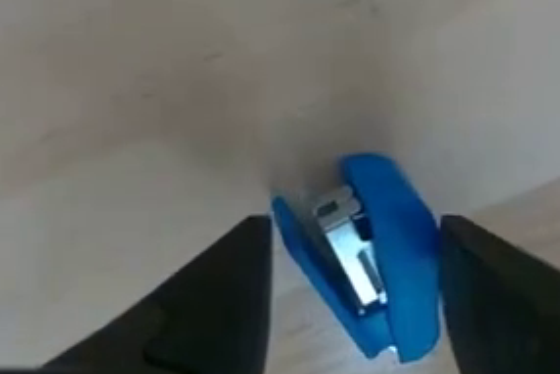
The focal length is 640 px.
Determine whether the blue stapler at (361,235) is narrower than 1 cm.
No.
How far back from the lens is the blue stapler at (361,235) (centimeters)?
The blue stapler at (361,235) sits about 11.2 cm away.
